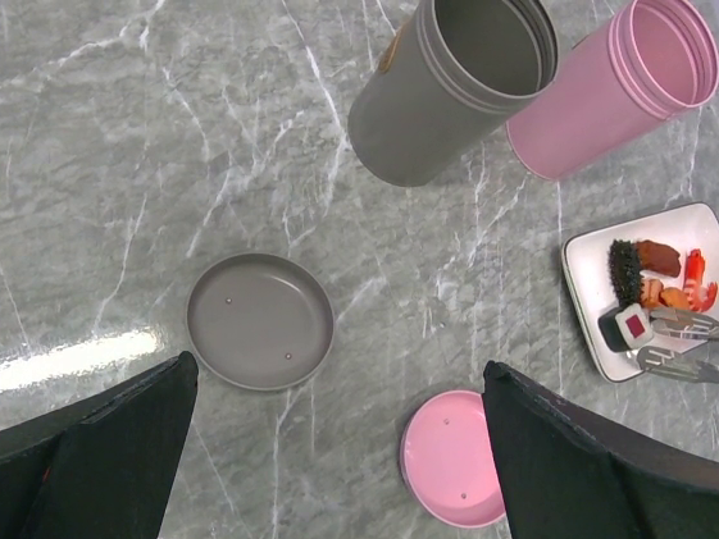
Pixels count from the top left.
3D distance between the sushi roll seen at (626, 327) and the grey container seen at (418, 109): 0.311 meters
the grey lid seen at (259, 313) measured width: 0.115 meters
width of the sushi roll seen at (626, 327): 0.049 meters
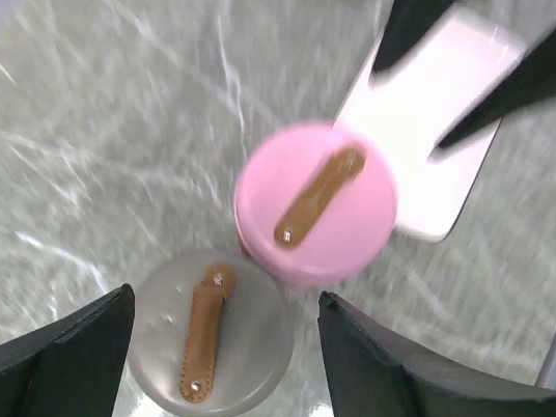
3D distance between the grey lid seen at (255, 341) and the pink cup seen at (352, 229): 0.094 meters
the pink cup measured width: 0.102 meters
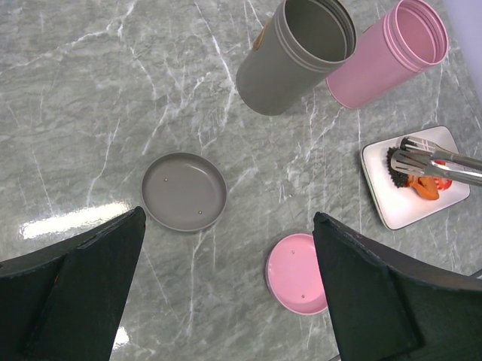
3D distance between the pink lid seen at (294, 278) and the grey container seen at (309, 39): 0.348 meters
